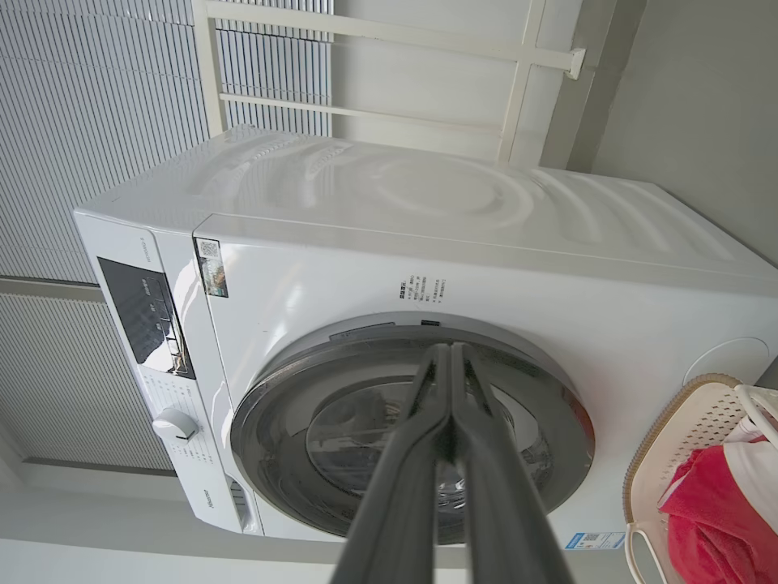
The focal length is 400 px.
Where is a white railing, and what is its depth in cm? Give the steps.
Pixel: (523, 53)
Edges: (201, 81), (527, 81)
Apparent size = 527 − 201 = 326 px
Actual size ≈ 90.2 cm
Distance from the camera = focal length × actual size / apparent size = 400 × 90.2 / 326 = 110.7 cm
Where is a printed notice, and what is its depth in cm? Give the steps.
Pixel: (422, 289)
Edges: (400, 286), (445, 292)
Apparent size = √((445 − 400)² + (292 − 286)²) = 45 px
Actual size ≈ 4.8 cm
Distance from the camera = focal length × actual size / apparent size = 400 × 4.8 / 45 = 42.7 cm
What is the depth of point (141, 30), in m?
1.097
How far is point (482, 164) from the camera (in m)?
0.724
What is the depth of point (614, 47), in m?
0.954
